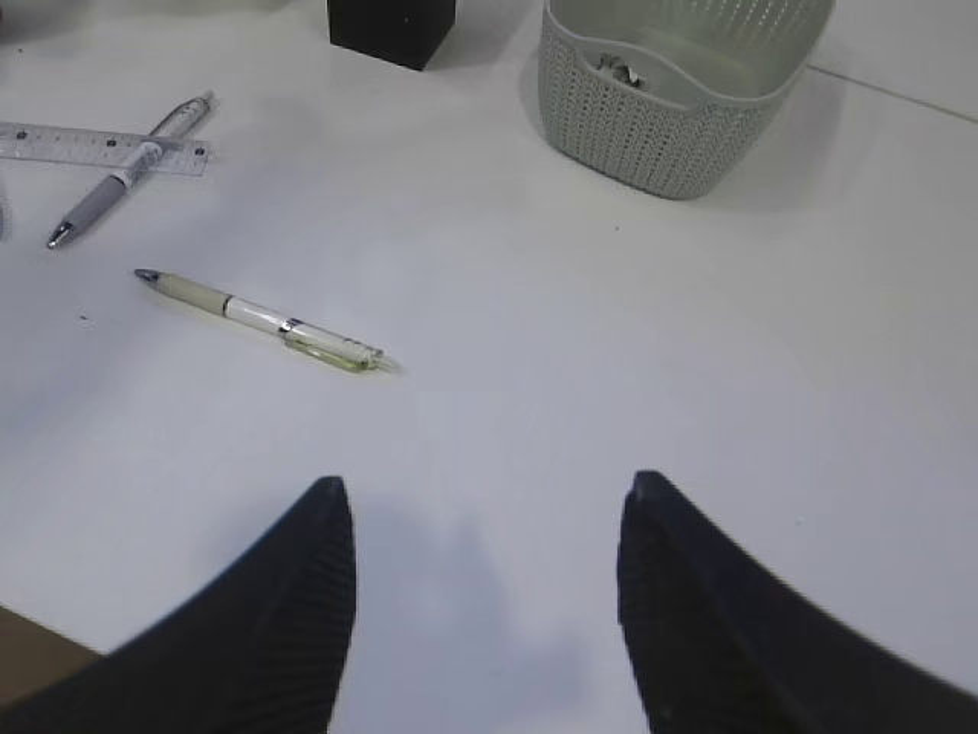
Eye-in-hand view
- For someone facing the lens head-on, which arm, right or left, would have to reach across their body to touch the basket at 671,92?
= right
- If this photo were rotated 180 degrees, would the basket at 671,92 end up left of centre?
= yes
